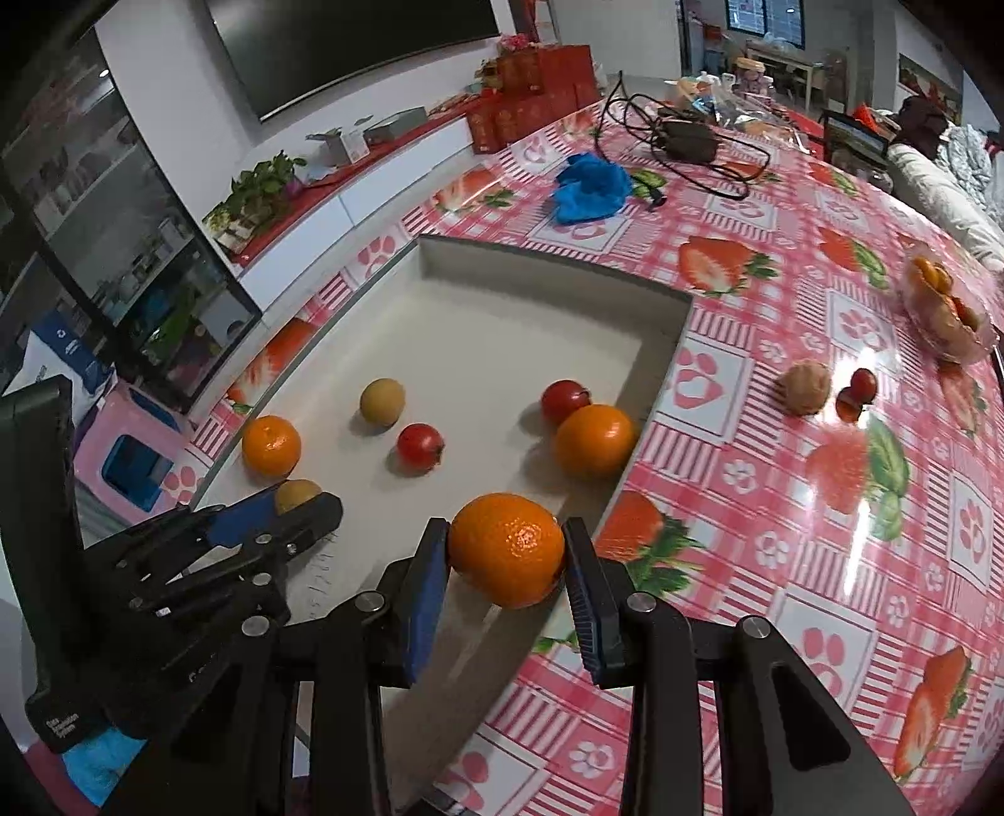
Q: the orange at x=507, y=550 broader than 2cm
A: Yes.
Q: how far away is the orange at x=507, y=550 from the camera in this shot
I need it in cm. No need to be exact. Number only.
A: 10
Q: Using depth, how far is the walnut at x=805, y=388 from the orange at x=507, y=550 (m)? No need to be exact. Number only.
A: 0.18
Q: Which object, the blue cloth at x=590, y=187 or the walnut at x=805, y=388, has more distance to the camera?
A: blue cloth
